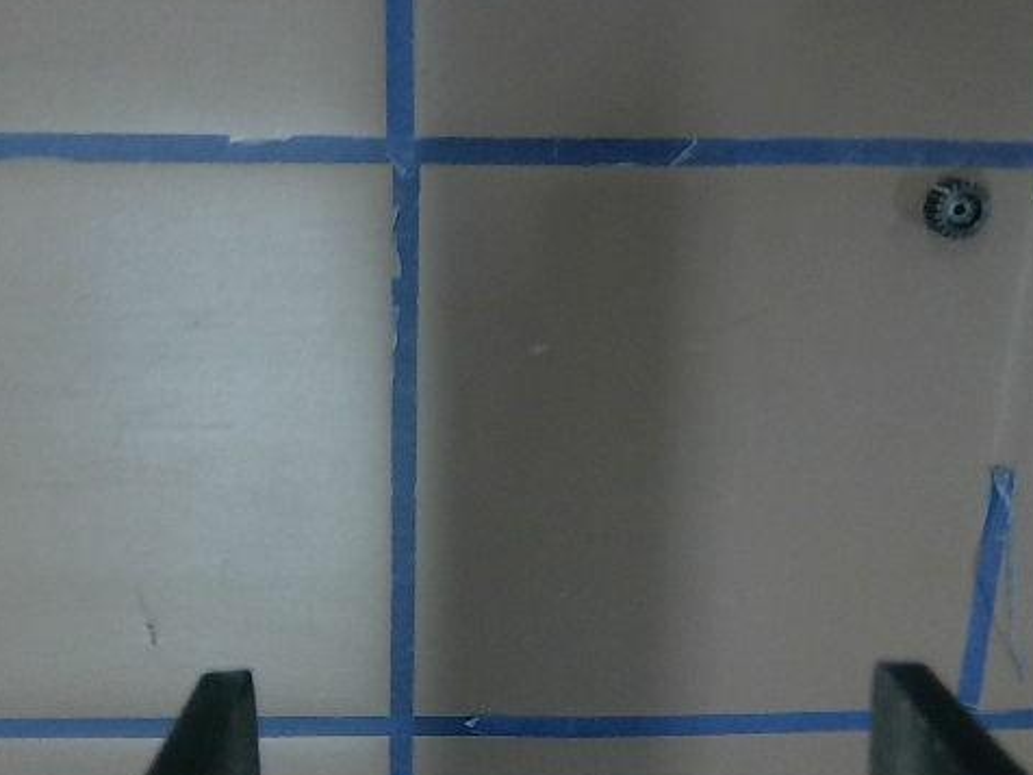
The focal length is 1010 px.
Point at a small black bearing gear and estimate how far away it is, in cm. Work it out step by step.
Pixel: (958, 202)
Endpoints: (923, 208), (988, 208)
Apparent size = 988 - 923 = 65 px
Actual size ≈ 2.5 cm
Distance from the camera = focal length * actual size / apparent size = 1010 * 2.5 / 65 = 38.8 cm
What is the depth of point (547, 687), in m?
0.427
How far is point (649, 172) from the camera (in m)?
0.373
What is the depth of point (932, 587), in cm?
42.0
